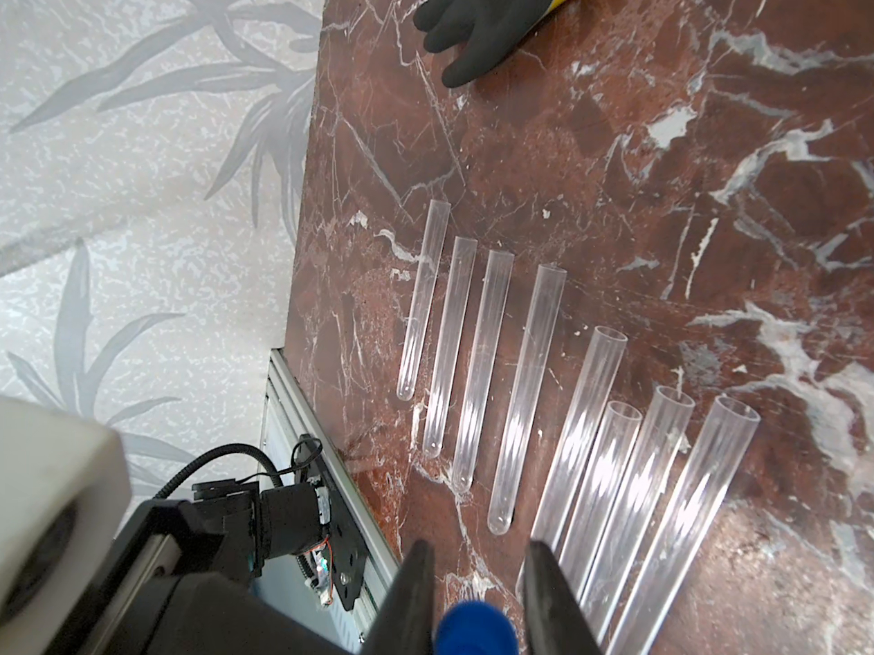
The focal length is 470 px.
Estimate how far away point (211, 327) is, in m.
0.689
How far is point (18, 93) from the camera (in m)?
0.514
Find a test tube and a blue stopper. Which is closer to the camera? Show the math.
Test tube: at (549, 286), depth ≈ 25.3 cm
Blue stopper: at (475, 651), depth ≈ 8.3 cm
Compare the depths: 8.3 < 25.3
Closer: blue stopper
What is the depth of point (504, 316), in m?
0.285
